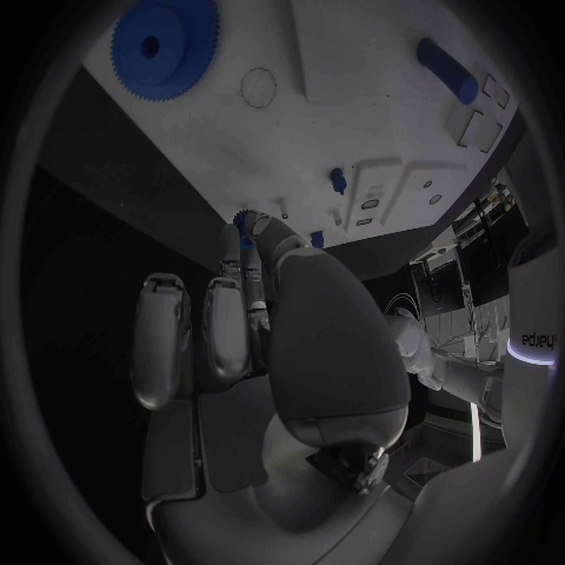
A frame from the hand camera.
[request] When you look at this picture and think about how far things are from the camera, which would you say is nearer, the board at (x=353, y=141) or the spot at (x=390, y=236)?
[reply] the board at (x=353, y=141)
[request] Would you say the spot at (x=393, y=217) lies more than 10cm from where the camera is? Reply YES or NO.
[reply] YES
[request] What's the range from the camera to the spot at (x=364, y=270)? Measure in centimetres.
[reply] 46.9cm
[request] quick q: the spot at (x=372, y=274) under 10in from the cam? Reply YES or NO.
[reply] NO
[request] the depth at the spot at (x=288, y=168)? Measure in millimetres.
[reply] 134mm
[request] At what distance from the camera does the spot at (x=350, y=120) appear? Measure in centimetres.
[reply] 9.2cm
